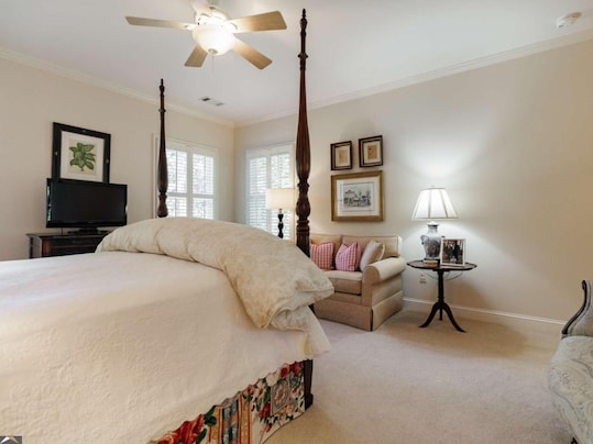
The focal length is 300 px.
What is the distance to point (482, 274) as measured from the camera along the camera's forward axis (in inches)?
126

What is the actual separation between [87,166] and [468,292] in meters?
4.61

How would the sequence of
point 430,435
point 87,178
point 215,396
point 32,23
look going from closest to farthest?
1. point 215,396
2. point 430,435
3. point 32,23
4. point 87,178

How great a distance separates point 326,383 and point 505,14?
324cm

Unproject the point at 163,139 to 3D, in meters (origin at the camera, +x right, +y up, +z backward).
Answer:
(-1.24, 0.78, -2.88)

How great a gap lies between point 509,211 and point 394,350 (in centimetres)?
188

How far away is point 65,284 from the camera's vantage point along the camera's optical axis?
3.83 ft

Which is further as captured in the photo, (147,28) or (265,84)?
(265,84)

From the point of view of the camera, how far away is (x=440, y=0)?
7.59ft

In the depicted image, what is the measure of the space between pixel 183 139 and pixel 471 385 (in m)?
4.61

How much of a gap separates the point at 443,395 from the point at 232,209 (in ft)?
14.2

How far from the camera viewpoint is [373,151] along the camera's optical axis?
12.8 ft

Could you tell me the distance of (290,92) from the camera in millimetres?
4098

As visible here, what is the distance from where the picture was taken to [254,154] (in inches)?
204

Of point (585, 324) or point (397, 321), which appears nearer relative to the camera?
point (585, 324)

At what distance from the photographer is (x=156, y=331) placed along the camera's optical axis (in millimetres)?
1045

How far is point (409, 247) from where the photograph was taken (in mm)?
3671

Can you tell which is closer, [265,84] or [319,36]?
[319,36]

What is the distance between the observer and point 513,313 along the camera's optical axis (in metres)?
3.02

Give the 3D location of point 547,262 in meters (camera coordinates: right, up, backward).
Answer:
(2.43, -0.39, -2.87)

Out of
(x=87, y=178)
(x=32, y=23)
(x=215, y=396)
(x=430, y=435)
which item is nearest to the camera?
(x=215, y=396)

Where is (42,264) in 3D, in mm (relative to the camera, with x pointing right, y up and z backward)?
(-1396, -234, -1699)

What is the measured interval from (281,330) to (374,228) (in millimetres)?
2782
